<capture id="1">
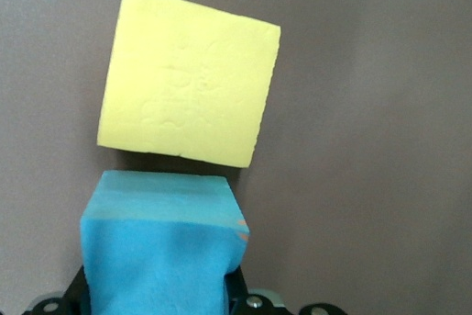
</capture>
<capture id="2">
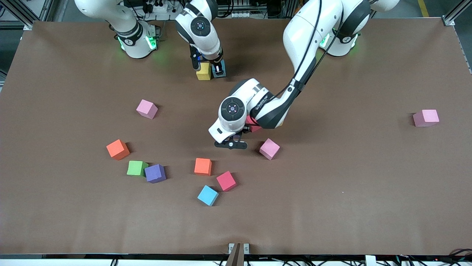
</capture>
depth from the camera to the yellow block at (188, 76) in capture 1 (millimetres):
133
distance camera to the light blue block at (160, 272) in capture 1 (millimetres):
128
